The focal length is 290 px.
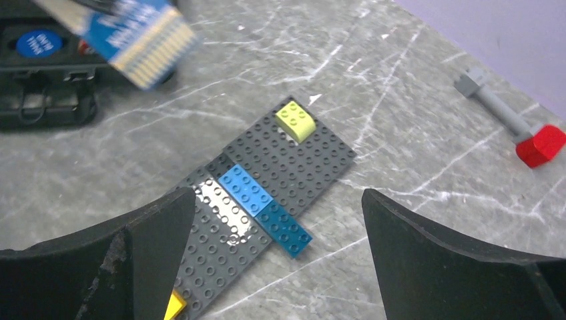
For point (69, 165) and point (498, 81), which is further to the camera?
point (498, 81)

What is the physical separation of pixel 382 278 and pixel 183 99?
1.238 ft

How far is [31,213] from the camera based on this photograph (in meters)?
0.335

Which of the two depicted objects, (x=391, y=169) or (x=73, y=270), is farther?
(x=391, y=169)

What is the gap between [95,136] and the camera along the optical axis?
38.0 cm

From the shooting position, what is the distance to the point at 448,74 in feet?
1.627

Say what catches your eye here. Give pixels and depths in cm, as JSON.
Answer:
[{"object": "light blue brick", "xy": [245, 189], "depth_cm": 34.5}, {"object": "teal brick", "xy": [286, 228], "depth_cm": 33.1}, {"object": "lime brick", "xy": [296, 120], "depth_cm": 37.5}]

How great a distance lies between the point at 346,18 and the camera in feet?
1.704

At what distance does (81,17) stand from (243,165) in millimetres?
216

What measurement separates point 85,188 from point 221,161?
0.552 ft

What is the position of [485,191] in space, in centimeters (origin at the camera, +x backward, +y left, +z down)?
(-41.6, -28.6, 4.8)

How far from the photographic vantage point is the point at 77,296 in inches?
2.68

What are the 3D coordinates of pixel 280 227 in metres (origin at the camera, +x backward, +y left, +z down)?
(-0.332, 0.009, 0.078)

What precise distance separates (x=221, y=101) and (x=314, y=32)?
0.689 ft

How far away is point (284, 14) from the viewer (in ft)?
1.657

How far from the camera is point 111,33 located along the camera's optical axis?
0.209 m

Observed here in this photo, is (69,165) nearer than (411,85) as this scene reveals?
Yes

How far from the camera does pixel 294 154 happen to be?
382mm
